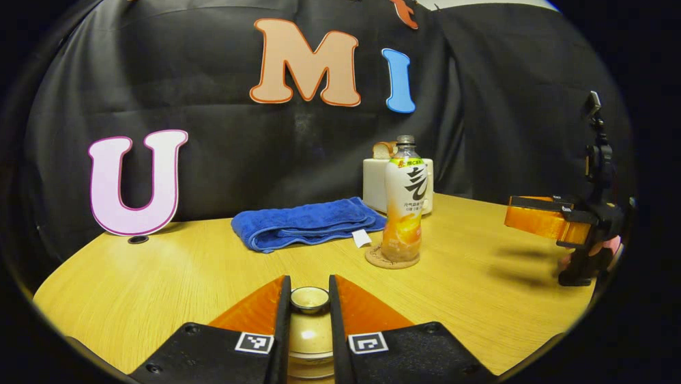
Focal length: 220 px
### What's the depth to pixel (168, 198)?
about 402 mm

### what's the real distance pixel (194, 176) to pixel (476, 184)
about 1141 mm

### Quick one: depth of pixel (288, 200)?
about 617 mm

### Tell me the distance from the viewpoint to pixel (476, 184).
about 928 mm

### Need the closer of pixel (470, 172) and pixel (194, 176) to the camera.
pixel (194, 176)

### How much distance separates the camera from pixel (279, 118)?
about 535 mm

